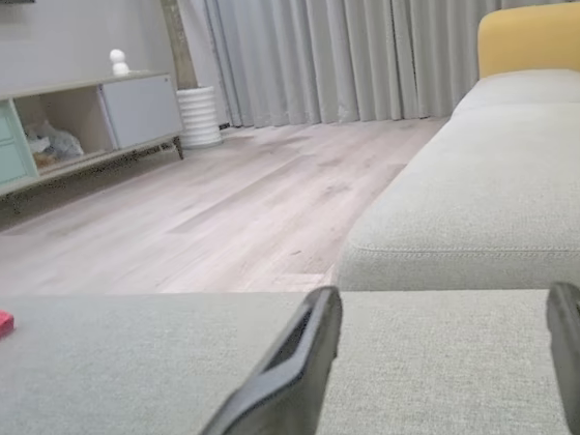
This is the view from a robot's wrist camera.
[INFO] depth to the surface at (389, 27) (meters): 3.556
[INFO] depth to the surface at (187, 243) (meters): 1.838
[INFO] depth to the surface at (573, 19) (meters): 2.336
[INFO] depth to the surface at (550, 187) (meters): 0.657
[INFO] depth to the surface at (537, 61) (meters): 2.534
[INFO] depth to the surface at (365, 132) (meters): 3.422
